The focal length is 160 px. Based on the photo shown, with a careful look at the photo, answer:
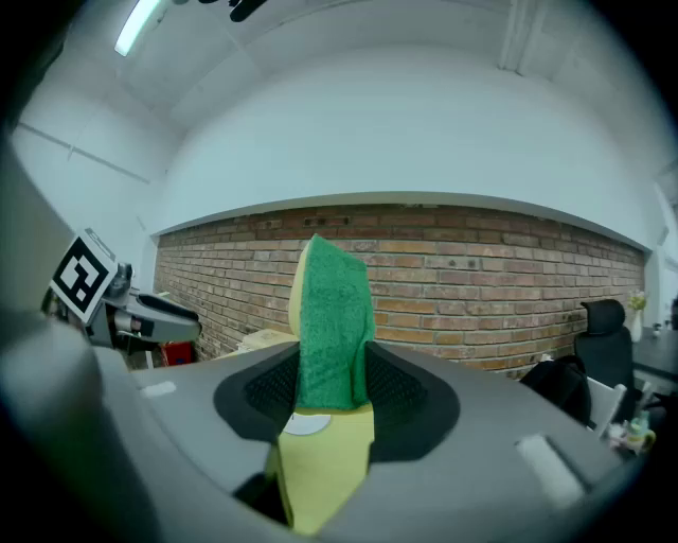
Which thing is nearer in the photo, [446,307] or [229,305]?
[446,307]

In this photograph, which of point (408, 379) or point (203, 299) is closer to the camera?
point (408, 379)

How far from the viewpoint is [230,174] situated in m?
0.78

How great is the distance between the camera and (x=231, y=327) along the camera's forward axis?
2.679 ft

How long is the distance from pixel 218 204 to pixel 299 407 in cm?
107.0

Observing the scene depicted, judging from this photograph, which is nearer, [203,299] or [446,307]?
[446,307]

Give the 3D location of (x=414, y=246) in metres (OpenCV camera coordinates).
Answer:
(0.299, -0.078, 0.602)

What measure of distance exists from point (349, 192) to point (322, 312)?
541mm

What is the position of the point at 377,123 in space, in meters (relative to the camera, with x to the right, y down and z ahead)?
(0.165, -0.618, 0.552)

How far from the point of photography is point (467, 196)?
450 mm

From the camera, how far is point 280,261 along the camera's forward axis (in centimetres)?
76.9

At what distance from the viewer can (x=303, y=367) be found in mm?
92

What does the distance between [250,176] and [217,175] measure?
38.3cm

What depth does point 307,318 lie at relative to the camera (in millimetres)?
101

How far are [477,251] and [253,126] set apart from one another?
4.786ft

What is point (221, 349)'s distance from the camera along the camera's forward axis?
0.83m

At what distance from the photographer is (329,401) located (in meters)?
0.09
